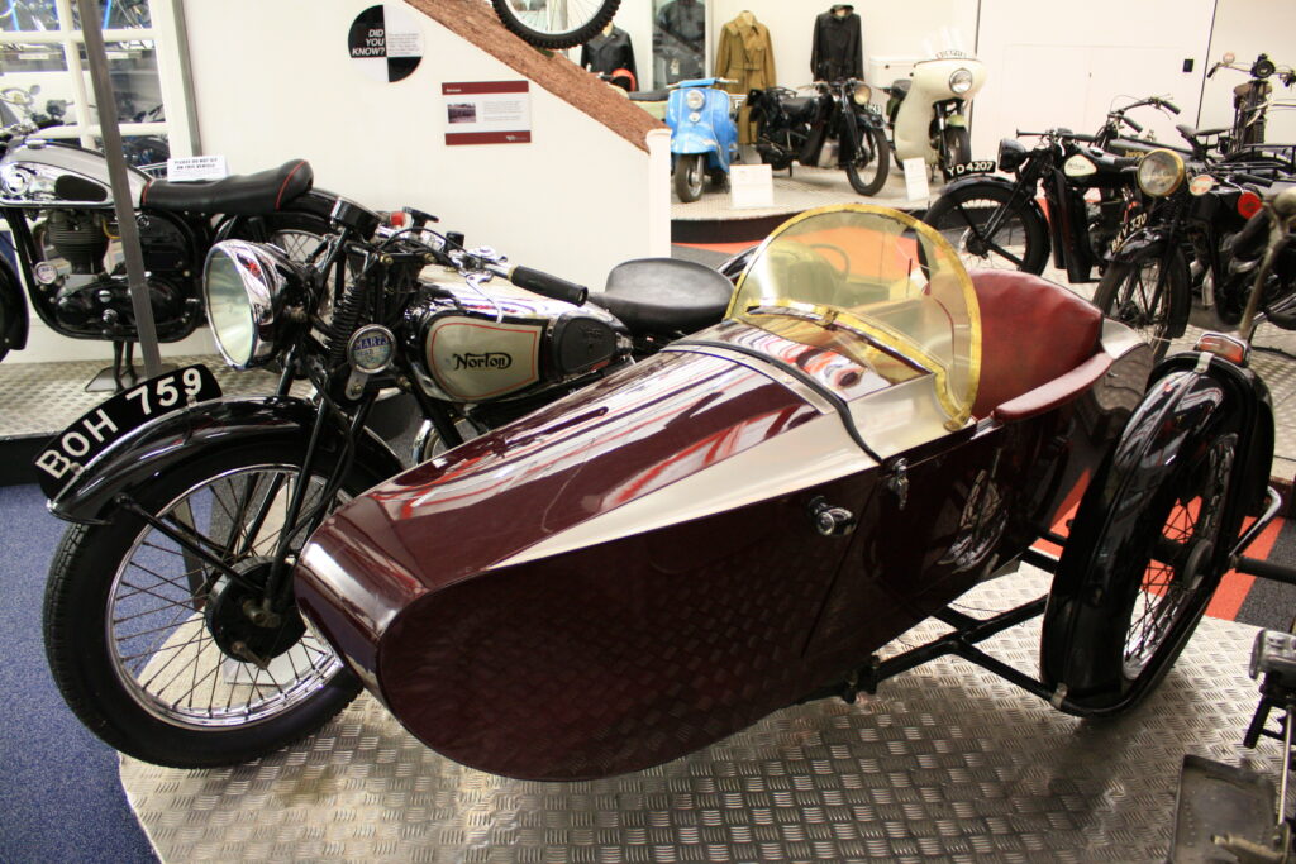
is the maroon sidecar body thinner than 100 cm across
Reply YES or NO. YES
